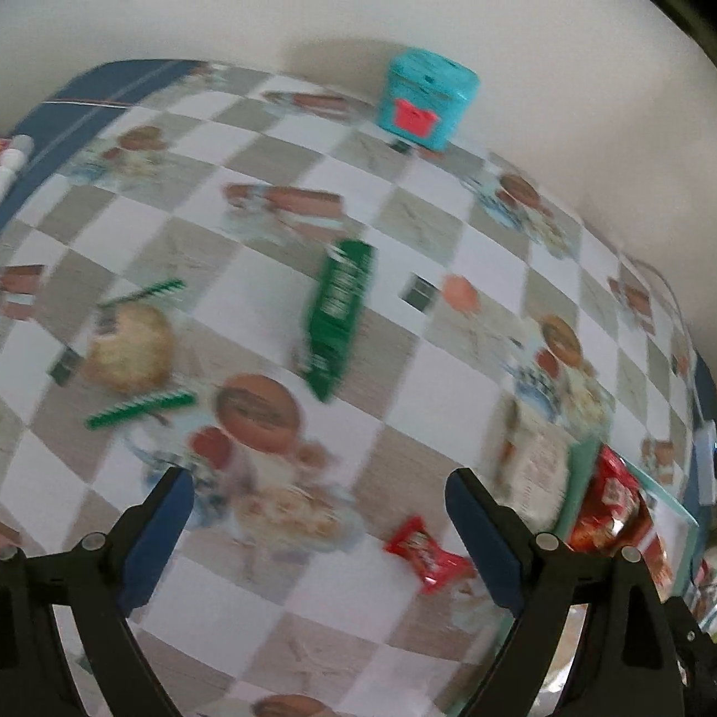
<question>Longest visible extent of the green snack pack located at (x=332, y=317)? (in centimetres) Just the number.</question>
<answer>9</answer>
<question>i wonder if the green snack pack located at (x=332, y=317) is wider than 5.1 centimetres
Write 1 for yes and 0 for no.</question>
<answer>0</answer>
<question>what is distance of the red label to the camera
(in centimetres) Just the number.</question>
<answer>24</answer>
